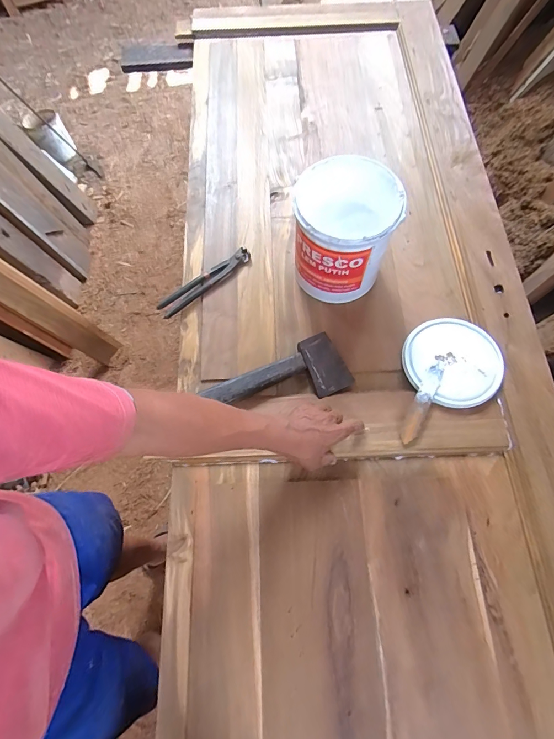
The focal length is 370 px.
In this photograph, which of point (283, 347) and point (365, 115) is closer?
point (283, 347)

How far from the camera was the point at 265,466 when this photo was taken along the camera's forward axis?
0.64 meters

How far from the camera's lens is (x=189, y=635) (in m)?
0.55

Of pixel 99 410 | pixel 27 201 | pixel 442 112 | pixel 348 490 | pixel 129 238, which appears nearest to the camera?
pixel 99 410

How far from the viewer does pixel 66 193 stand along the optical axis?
62.83 inches

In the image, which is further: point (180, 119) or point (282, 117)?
point (180, 119)

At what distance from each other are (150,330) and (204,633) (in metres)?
1.20

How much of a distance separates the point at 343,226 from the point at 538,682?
771mm

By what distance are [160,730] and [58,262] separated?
60.70 inches

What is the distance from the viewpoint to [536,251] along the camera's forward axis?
1024 millimetres

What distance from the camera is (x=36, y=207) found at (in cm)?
139.4

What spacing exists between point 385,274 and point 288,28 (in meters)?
0.86

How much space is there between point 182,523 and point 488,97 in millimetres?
1631

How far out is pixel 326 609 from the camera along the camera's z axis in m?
0.56

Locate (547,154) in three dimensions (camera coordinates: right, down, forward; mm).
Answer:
(804, -639, 1090)

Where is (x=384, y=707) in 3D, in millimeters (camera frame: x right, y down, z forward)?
(148, 465, 505)

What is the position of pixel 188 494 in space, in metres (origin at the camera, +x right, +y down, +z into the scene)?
(-0.151, 0.214, 0.627)

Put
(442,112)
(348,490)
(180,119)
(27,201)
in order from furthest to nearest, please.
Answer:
(180,119) > (27,201) > (442,112) > (348,490)

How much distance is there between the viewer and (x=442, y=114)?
92.4cm

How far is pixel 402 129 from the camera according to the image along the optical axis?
2.990 ft

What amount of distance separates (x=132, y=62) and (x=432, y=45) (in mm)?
836

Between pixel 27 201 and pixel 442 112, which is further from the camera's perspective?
pixel 27 201

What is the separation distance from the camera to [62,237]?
1.50 meters
